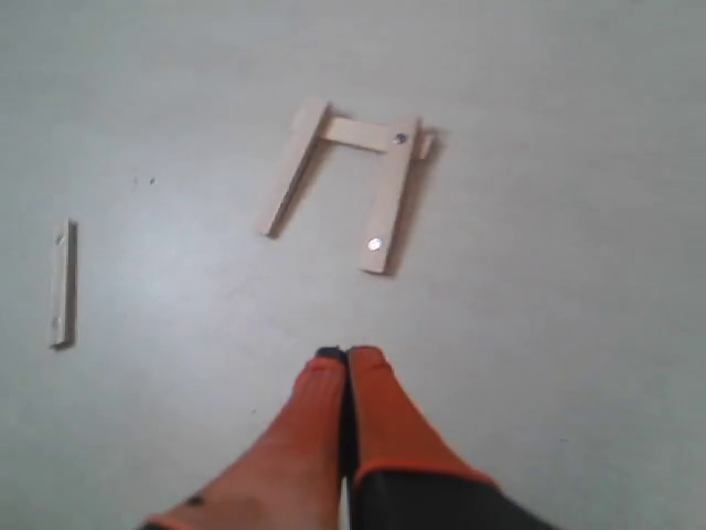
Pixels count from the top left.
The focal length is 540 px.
**Question:** Is point column 609, row 433 less than 700 millimeters away from where the picture was taken? (Y/N)
**Answer:** Y

**Question:** Who's farther from the camera here, point column 91, row 225 or point column 675, row 476? Answer in a sentence.
**Answer:** My answer is point column 91, row 225.

**Question:** I need to know which is nearer the camera, point column 167, row 92 or point column 597, row 120. Tell me briefly.
**Answer:** Should be point column 597, row 120.

**Question:** How far does the camera sit from point column 93, row 114? A rough figure will do. Tell me briefly.
**Answer:** Somewhere near 520 millimeters.

**Question:** please estimate depth for point column 320, row 149
A rough figure will do. Answer in a sentence.
**Answer:** It's roughly 408 millimeters from the lens.

